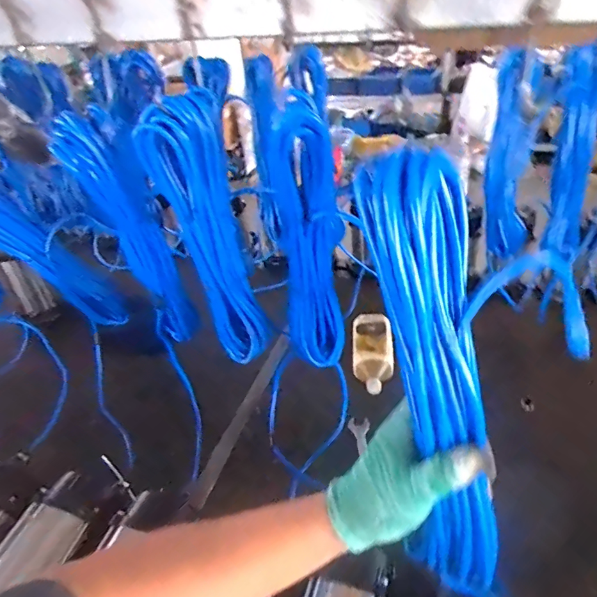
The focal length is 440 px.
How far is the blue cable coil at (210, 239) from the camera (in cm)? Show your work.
Opposite edges: (166, 96), (243, 363)
Physical size ~ 35.4 cm
Size in the image = sqrt((243 - 166)**2 + (363 - 96)**2) = 278 px
Depth = focal length * physical size / size in the image = 440 * 35.4 / 278 = 56.0 cm
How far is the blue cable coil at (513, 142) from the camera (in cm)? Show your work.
Opposite edges: (520, 49), (500, 260)
Physical size ~ 35.5 cm
Size in the image = sqrt((520 - 500)**2 + (260 - 49)**2) = 212 px
Depth = focal length * physical size / size in the image = 440 * 35.5 / 212 = 73.7 cm
